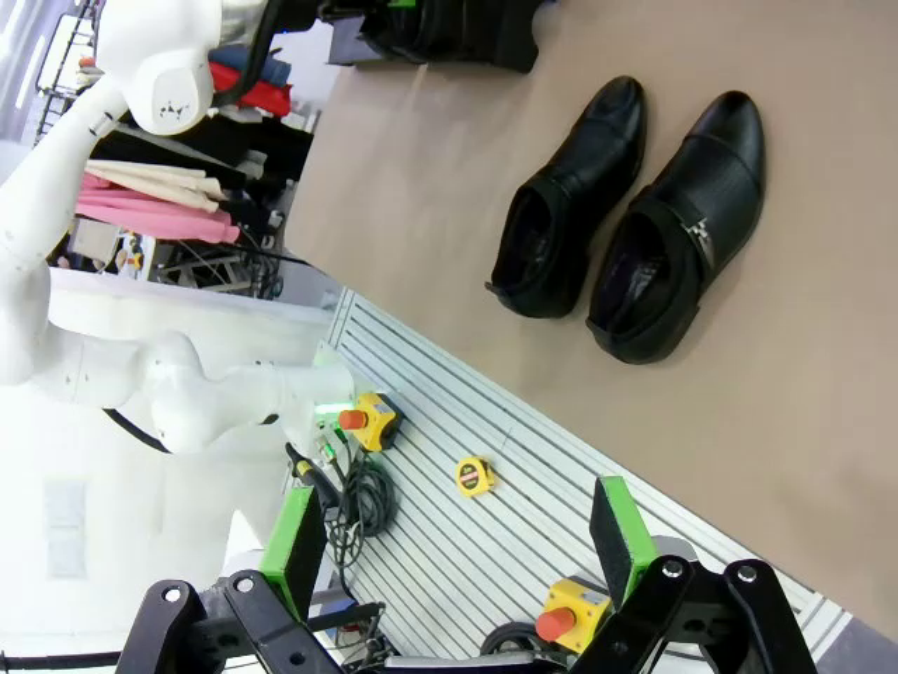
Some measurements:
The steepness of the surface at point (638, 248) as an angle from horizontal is 27 degrees.
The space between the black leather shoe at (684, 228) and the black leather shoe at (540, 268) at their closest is 52 millimetres.
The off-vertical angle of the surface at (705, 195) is 50 degrees.
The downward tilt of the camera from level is 45 degrees.
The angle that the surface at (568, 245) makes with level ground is 87 degrees.
